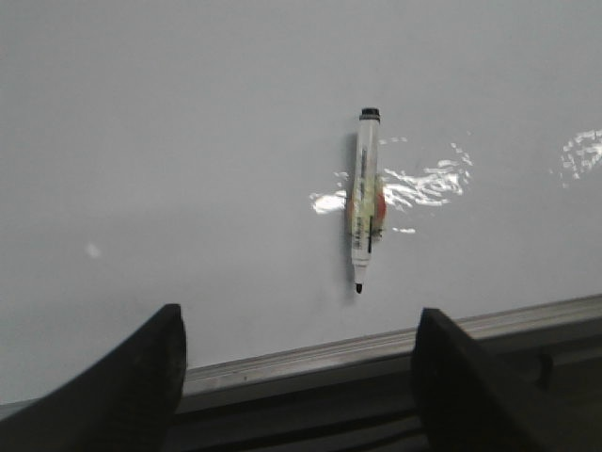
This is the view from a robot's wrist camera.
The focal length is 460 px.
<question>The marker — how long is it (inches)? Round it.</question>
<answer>Roughly 5 inches.</answer>
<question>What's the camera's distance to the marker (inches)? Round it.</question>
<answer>Roughly 13 inches.</answer>
